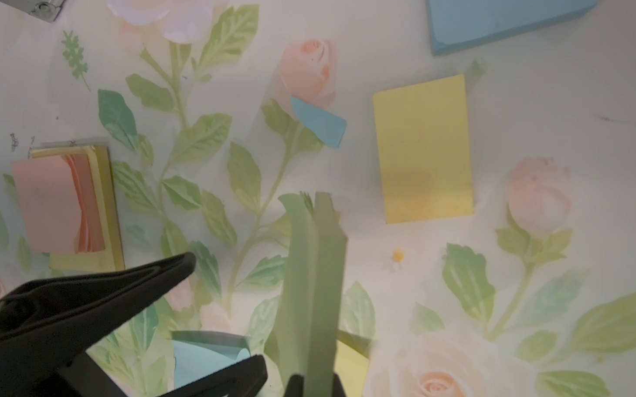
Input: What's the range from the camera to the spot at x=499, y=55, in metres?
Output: 0.179 metres, roughly.
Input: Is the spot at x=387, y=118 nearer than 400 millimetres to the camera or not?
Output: Yes
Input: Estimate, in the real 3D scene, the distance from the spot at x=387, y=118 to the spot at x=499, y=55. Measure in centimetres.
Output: The distance is about 7.1 centimetres.
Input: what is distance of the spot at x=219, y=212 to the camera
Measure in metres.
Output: 0.233 metres from the camera.
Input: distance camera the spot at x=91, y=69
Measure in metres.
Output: The camera is 0.246 metres from the spot at x=91, y=69.
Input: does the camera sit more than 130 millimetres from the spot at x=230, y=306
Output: Yes
